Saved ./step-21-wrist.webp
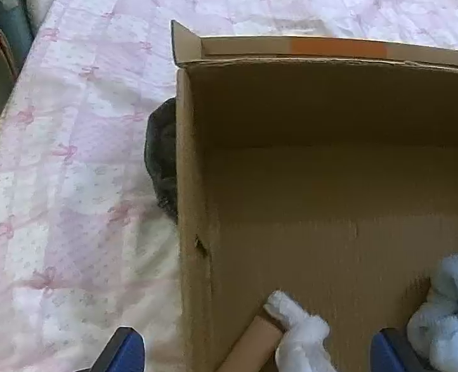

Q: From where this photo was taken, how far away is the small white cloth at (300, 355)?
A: 20.7 cm
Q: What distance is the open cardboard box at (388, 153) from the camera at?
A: 28.3 cm
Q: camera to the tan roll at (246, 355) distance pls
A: 22.9 cm
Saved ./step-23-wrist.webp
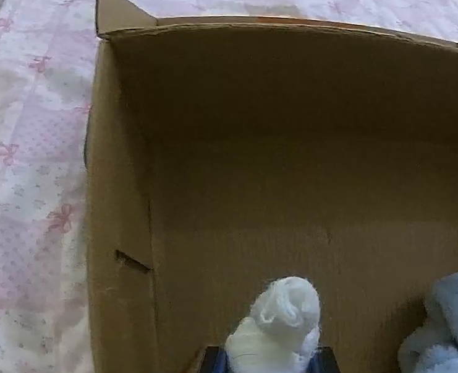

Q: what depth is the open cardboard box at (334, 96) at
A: 19.1 cm
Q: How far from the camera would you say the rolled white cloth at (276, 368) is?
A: 10.0 cm
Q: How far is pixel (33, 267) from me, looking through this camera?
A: 23.8 cm
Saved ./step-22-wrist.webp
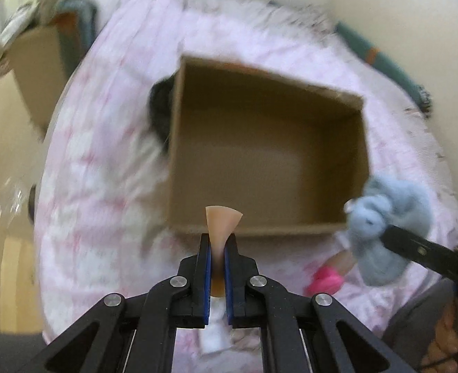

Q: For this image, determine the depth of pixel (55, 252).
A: 19.5 cm
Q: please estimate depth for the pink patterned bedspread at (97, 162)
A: 26.9 cm
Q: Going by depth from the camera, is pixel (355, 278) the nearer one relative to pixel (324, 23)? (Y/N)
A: Y
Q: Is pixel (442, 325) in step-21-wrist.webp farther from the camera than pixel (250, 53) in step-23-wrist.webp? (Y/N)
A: Y
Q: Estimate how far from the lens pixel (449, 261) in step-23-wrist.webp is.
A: 21.7 cm
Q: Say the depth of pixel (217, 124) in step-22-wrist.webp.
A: 31.3 cm
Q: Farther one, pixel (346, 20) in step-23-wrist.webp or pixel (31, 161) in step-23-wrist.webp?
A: Pixel (346, 20) in step-23-wrist.webp
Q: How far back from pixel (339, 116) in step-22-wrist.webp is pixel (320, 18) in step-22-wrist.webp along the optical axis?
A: 81.9 cm
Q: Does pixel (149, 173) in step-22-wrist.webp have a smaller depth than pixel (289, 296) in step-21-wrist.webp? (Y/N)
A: N
